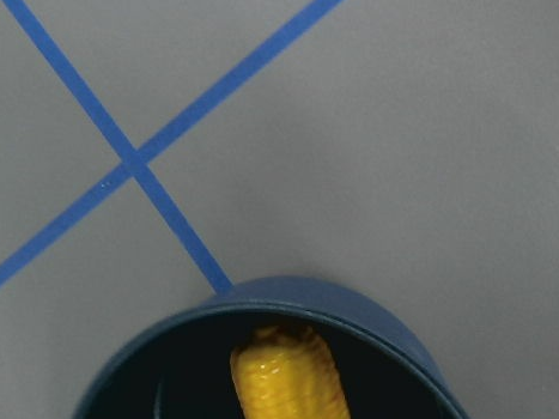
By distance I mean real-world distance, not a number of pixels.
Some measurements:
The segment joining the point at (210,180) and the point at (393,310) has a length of 115 mm.
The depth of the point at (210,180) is 293 mm.
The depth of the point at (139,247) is 302 mm.
